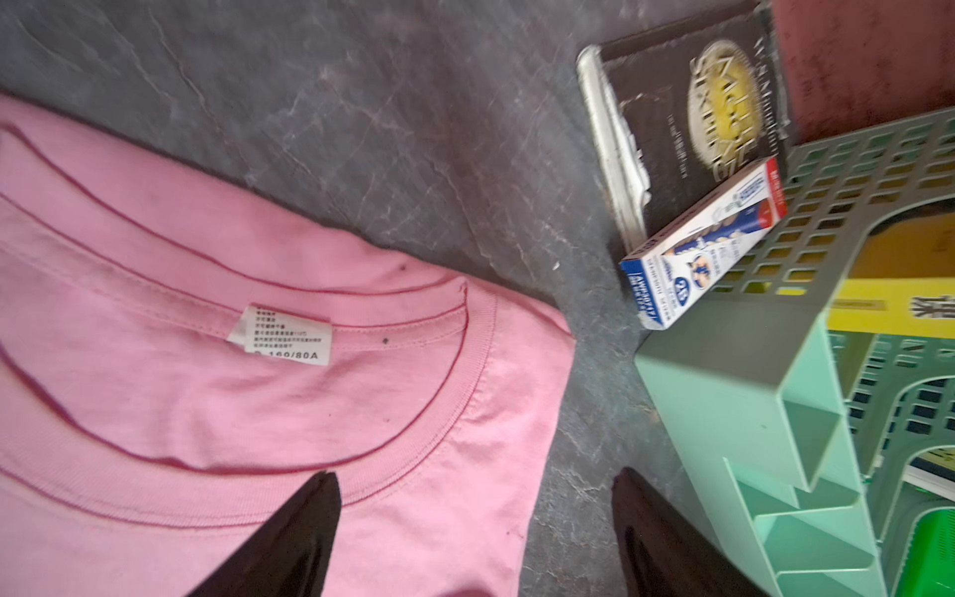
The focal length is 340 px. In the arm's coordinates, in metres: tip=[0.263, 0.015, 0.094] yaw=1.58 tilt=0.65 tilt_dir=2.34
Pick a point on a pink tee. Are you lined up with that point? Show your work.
Pink tee: pixel (247, 392)
Where the gripper would land if lowered vertically: (398, 402)
Gap right in the picture: about -0.060 m
Gap up in the picture: about 0.014 m
Picture right, in the arm's axes = (cos(yaw), sin(yaw)) = (cos(1.58), sin(1.58)) = (-0.009, 1.000)
Picture up, in the arm's axes = (-sin(yaw), cos(yaw)) = (-1.000, -0.009)
Move = gap right * picture right + gap up * picture up = -0.060 * (-0.009, 1.000) + 0.014 * (-1.000, -0.009) = (-0.013, -0.060) m
Target = tip + move = (0.263, 0.015) + (-0.013, -0.060) = (0.250, -0.045) m
Length of the move = sqrt((-0.013)^2 + (-0.060)^2) = 0.061 m
Lined up (within 0.02 m)? 0.061 >= 0.02, so no
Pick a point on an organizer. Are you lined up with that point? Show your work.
Organizer: pixel (805, 412)
Where the gripper would land if lowered vertically: (398, 402)
Gap right in the picture: about 0.274 m
Gap up in the picture: about -0.034 m
Picture right, in the arm's axes = (cos(yaw), sin(yaw)) = (cos(1.58), sin(1.58)) = (-0.009, 1.000)
Picture up, in the arm's axes = (-sin(yaw), cos(yaw)) = (-1.000, -0.009)
Move = gap right * picture right + gap up * picture up = 0.274 * (-0.009, 1.000) + (-0.034) * (-1.000, -0.009) = (0.032, 0.274) m
Target = tip + move = (0.263, 0.015) + (0.032, 0.274) = (0.295, 0.289) m
Length of the move = sqrt(0.032^2 + 0.274^2) = 0.276 m
Lined up (within 0.02 m)? 0.276 >= 0.02, so no
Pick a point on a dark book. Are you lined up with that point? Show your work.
Dark book: pixel (698, 129)
Where the gripper would land if lowered vertically: (398, 402)
Gap right in the picture: about 0.226 m
Gap up in the picture: about 0.161 m
Picture right, in the arm's axes = (cos(yaw), sin(yaw)) = (cos(1.58), sin(1.58)) = (-0.009, 1.000)
Picture up, in the arm's axes = (-sin(yaw), cos(yaw)) = (-1.000, -0.009)
Move = gap right * picture right + gap up * picture up = 0.226 * (-0.009, 1.000) + 0.161 * (-1.000, -0.009) = (-0.163, 0.225) m
Target = tip + move = (0.263, 0.015) + (-0.163, 0.225) = (0.100, 0.240) m
Length of the move = sqrt((-0.163)^2 + 0.225^2) = 0.278 m
Lined up (within 0.02 m)? 0.278 >= 0.02, so no
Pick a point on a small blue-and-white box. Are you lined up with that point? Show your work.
Small blue-and-white box: pixel (707, 243)
Where the gripper would land if lowered vertically: (398, 402)
Gap right in the picture: about 0.207 m
Gap up in the picture: about 0.078 m
Picture right, in the arm's axes = (cos(yaw), sin(yaw)) = (cos(1.58), sin(1.58)) = (-0.009, 1.000)
Picture up, in the arm's axes = (-sin(yaw), cos(yaw)) = (-1.000, -0.009)
Move = gap right * picture right + gap up * picture up = 0.207 * (-0.009, 1.000) + 0.078 * (-1.000, -0.009) = (-0.080, 0.206) m
Target = tip + move = (0.263, 0.015) + (-0.080, 0.206) = (0.183, 0.221) m
Length of the move = sqrt((-0.080)^2 + 0.206^2) = 0.221 m
Lined up (within 0.02 m)? 0.221 >= 0.02, so no
